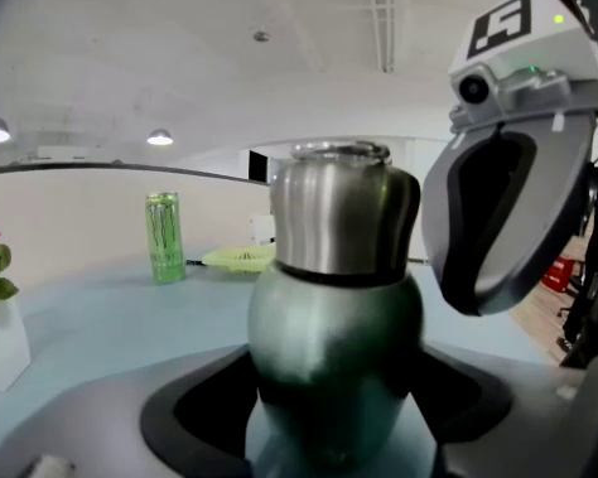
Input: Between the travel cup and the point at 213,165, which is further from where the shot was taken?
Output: The point at 213,165
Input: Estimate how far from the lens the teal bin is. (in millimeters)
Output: Can't see any teal bin
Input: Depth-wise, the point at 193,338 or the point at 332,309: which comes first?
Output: The point at 332,309
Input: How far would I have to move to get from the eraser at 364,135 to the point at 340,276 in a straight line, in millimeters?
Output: Not visible
